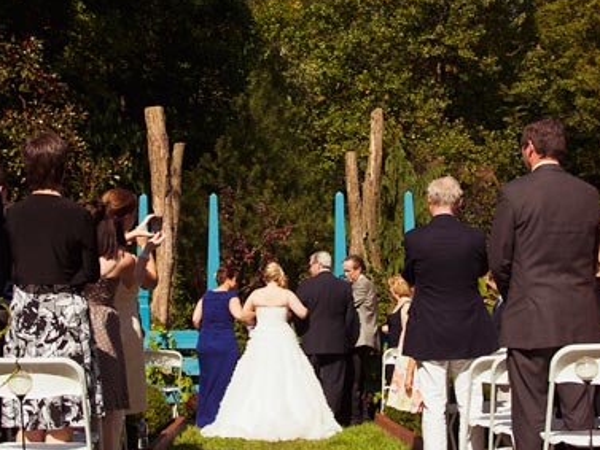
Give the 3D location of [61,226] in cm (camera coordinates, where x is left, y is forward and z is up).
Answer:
(125, 620, -1)

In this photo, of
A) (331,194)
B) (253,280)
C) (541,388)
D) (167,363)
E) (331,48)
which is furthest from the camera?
(331,48)

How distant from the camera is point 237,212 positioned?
22.0m

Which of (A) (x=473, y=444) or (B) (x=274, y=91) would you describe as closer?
(A) (x=473, y=444)

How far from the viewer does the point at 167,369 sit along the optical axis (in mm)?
13536

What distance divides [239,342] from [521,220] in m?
9.72

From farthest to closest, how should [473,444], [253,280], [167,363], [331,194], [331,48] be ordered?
[331,48] → [331,194] → [253,280] → [167,363] → [473,444]

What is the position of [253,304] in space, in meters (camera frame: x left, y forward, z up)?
(0.49, 12.57, -0.84)

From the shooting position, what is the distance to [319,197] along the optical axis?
2396 cm

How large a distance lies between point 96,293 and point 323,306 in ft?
20.7

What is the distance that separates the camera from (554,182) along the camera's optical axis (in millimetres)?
6215

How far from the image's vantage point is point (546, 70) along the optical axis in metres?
34.4

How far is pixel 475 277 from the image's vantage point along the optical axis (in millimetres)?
7817

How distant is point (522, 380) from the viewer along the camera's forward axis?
20.4ft

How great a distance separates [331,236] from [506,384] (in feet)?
50.6

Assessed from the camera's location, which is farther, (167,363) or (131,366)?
(167,363)

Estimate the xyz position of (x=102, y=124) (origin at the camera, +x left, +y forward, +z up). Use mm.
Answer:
(3570, 21371, 1816)

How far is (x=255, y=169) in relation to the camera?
74.5 feet

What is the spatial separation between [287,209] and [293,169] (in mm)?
953

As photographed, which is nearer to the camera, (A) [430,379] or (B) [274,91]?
(A) [430,379]

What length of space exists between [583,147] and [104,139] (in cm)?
1968

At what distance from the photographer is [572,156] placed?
3710 cm

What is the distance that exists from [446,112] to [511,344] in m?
28.9
